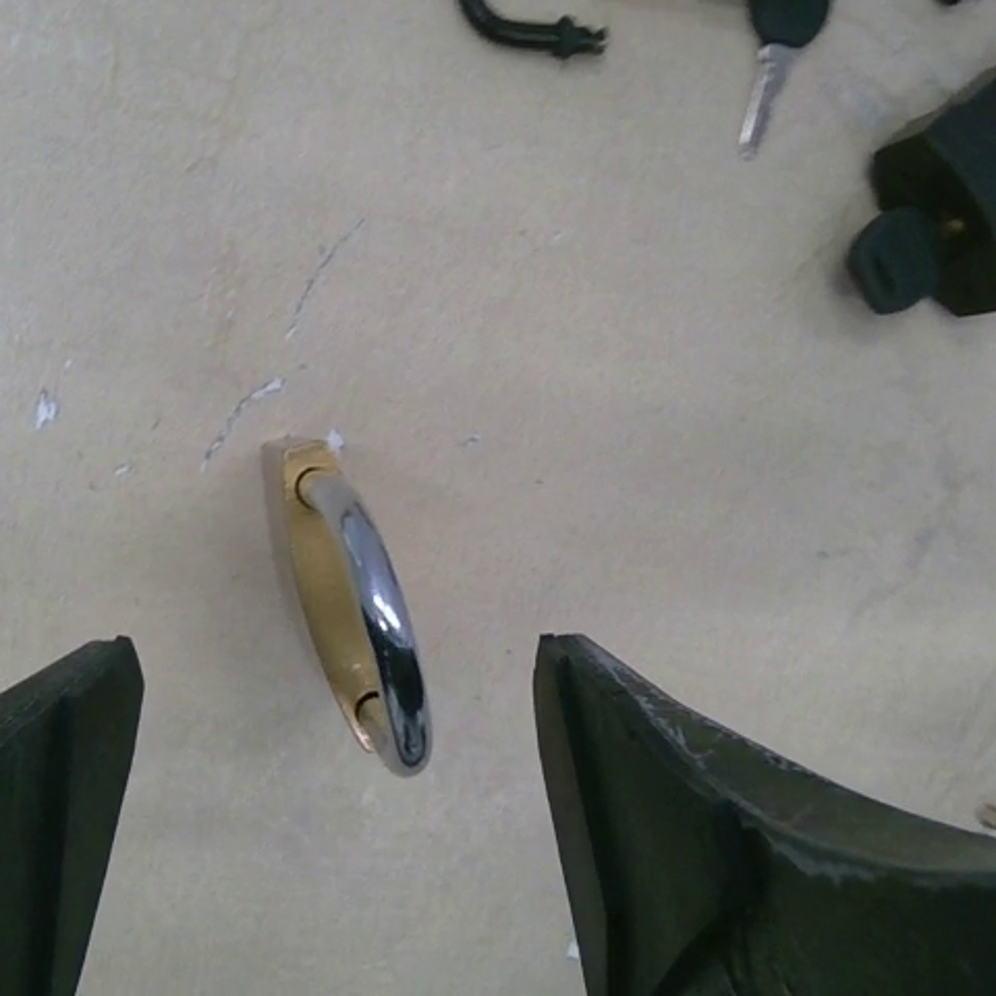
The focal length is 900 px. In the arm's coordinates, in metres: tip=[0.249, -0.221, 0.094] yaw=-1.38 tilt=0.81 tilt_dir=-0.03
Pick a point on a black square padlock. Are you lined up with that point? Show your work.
Black square padlock: pixel (986, 191)
Going straight down, the gripper lands at: (279, 587)
Gap right in the picture ≈ 0.183 m
Gap up in the picture ≈ 0.105 m
Picture right, in the arm's axes = (cos(yaw), sin(yaw)) = (cos(-1.38), sin(-1.38)) = (0.190, -0.982)
Picture up, in the arm's axes = (-sin(yaw), cos(yaw)) = (0.982, 0.190)
Move = gap right * picture right + gap up * picture up = 0.183 * (0.190, -0.982) + 0.105 * (0.982, 0.190) = (0.138, -0.160) m
Target = tip + move = (0.249, -0.221) + (0.138, -0.160) = (0.387, -0.381) m
Length of the move = sqrt(0.138^2 + (-0.160)^2) = 0.211 m
Lined up (within 0.02 m)? 0.211 >= 0.02, so no
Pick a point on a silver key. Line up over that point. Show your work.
Silver key: pixel (772, 57)
Going straight down, the gripper lands at: (279, 587)
Gap right in the picture ≈ 0.136 m
Gap up in the picture ≈ 0.147 m
Picture right, in the arm's axes = (cos(yaw), sin(yaw)) = (cos(-1.38), sin(-1.38)) = (0.190, -0.982)
Picture up, in the arm's axes = (-sin(yaw), cos(yaw)) = (0.982, 0.190)
Move = gap right * picture right + gap up * picture up = 0.136 * (0.190, -0.982) + 0.147 * (0.982, 0.190) = (0.170, -0.106) m
Target = tip + move = (0.249, -0.221) + (0.170, -0.106) = (0.419, -0.327) m
Length of the move = sqrt(0.170^2 + (-0.106)^2) = 0.200 m
Already lined up (within 0.02 m)? 0.200 >= 0.02, so no
